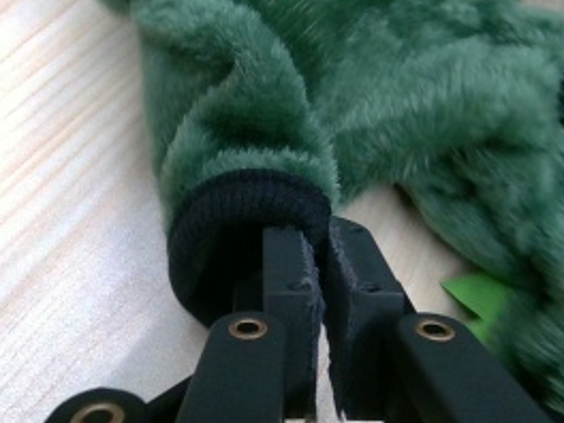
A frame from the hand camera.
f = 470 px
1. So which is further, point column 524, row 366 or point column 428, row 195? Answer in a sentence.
For point column 524, row 366 versus point column 428, row 195, the deeper object is point column 428, row 195.
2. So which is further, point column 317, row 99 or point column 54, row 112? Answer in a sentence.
For point column 317, row 99 versus point column 54, row 112, the deeper object is point column 54, row 112.
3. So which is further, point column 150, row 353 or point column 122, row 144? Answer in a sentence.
For point column 150, row 353 versus point column 122, row 144, the deeper object is point column 122, row 144.
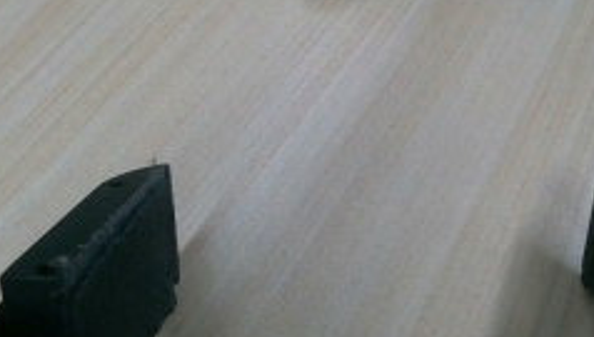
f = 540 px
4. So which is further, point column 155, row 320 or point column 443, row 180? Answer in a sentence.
For point column 155, row 320 versus point column 443, row 180, the deeper object is point column 443, row 180.
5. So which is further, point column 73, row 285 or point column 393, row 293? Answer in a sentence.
For point column 73, row 285 versus point column 393, row 293, the deeper object is point column 393, row 293.
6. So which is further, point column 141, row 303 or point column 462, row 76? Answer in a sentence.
For point column 141, row 303 versus point column 462, row 76, the deeper object is point column 462, row 76.
